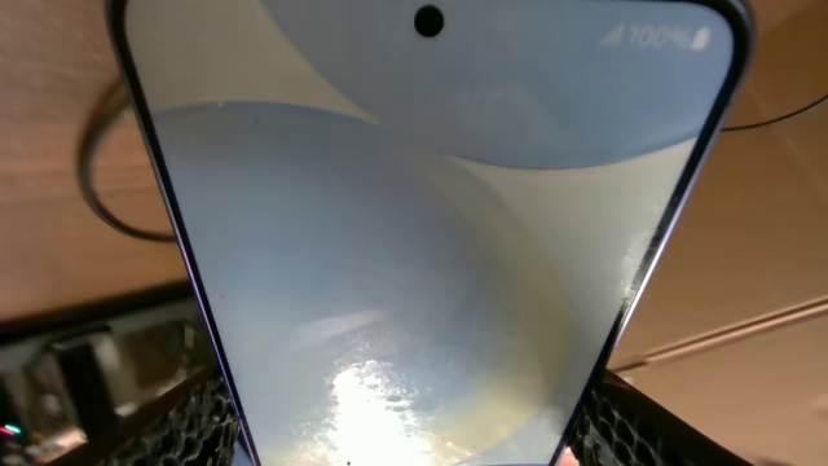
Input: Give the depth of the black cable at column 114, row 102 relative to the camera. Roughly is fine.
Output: approx. 17 centimeters
